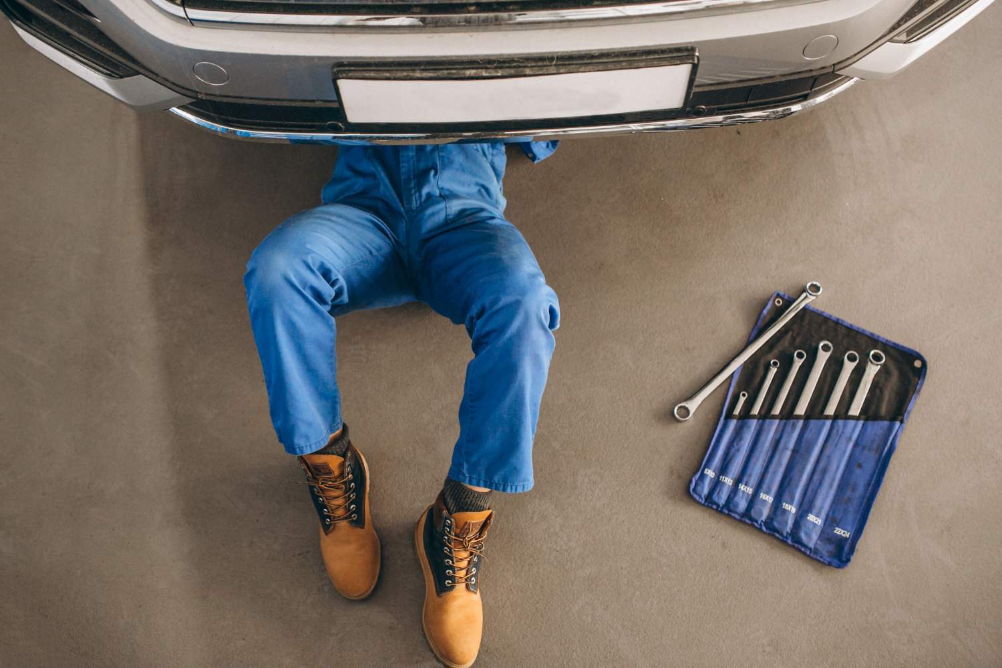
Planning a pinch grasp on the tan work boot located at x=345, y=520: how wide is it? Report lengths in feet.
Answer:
Approximately 0.3 ft
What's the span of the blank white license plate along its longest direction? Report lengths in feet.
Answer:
Approximately 1.6 ft
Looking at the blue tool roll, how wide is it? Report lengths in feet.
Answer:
Approximately 1.1 ft
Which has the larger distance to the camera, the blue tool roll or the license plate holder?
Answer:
The blue tool roll
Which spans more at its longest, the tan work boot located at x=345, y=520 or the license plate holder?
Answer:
The license plate holder
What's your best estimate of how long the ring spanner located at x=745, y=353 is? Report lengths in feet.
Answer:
Approximately 1.3 ft
